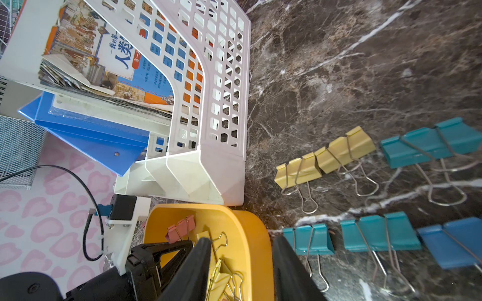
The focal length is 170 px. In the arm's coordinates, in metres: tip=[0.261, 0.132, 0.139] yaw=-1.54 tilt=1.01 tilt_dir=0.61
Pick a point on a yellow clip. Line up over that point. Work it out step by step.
Yellow clip: at (310, 172)
Going straight down, the gripper lands at: (313, 231)
Error right in the picture ≈ 0.007 m
Error up in the picture ≈ 0.057 m
Picture right, in the arm's axes = (cos(yaw), sin(yaw)) = (cos(-1.54), sin(-1.54)) = (0.031, -1.000)
Picture up, in the arm's axes = (-sin(yaw), cos(yaw)) = (1.000, 0.031)
Move = error right × picture right + error up × picture up = 0.007 × (0.031, -1.000) + 0.057 × (1.000, 0.031) = (0.057, -0.005) m
Target = tip + move = (0.261, 0.132) + (0.057, -0.005) = (0.318, 0.127) m
Length of the move = √(0.057² + (-0.005)²) = 0.057 m
Already lined up (within 0.02 m)? 0.057 ≥ 0.02, so no
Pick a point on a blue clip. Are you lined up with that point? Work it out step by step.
Blue clip: at (417, 137)
Going straight down, the gripper lands at: (313, 231)
Error right in the picture ≈ 0.095 m
Error up in the picture ≈ 0.074 m
Picture right, in the arm's axes = (cos(yaw), sin(yaw)) = (cos(-1.54), sin(-1.54)) = (0.031, -1.000)
Picture up, in the arm's axes = (-sin(yaw), cos(yaw)) = (1.000, 0.031)
Move = error right × picture right + error up × picture up = 0.095 × (0.031, -1.000) + 0.074 × (1.000, 0.031) = (0.077, -0.093) m
Target = tip + move = (0.261, 0.132) + (0.077, -0.093) = (0.338, 0.039) m
Length of the move = √(0.077² + (-0.093)²) = 0.121 m
Lined up (within 0.02 m)? 0.121 ≥ 0.02, so no
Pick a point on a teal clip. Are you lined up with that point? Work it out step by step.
Teal clip: at (404, 240)
Going straight down, the gripper lands at: (313, 231)
Error right in the picture ≈ 0.070 m
Error up in the picture ≈ -0.001 m
Picture right, in the arm's axes = (cos(yaw), sin(yaw)) = (cos(-1.54), sin(-1.54)) = (0.031, -1.000)
Picture up, in the arm's axes = (-sin(yaw), cos(yaw)) = (1.000, 0.031)
Move = error right × picture right + error up × picture up = 0.070 × (0.031, -1.000) + (-0.001) × (1.000, 0.031) = (0.001, -0.070) m
Target = tip + move = (0.261, 0.132) + (0.001, -0.070) = (0.262, 0.062) m
Length of the move = √(0.001² + (-0.070)²) = 0.070 m
Lined up (within 0.02 m)? 0.070 ≥ 0.02, so no
